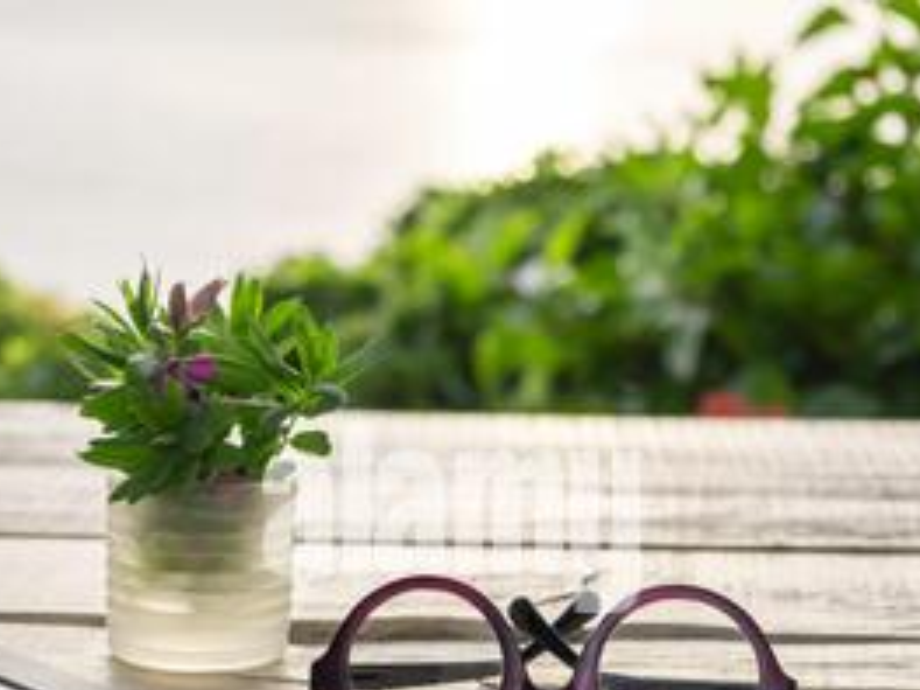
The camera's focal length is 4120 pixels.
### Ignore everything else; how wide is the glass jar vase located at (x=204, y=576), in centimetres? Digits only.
6.5

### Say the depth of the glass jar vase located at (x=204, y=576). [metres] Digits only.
1.191

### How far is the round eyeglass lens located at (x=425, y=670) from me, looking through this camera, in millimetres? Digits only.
1154

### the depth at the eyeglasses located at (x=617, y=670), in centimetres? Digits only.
118.6

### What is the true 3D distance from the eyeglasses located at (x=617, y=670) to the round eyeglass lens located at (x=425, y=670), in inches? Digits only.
2.5

